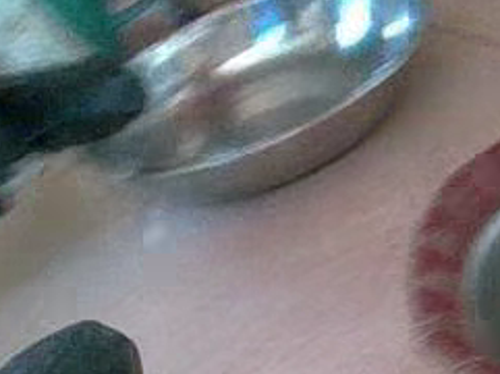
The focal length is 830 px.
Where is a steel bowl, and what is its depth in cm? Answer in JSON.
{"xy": [285, 75], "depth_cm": 41.2}
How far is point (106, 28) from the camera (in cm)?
44.9
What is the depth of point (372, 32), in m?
0.37
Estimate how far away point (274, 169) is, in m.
0.32
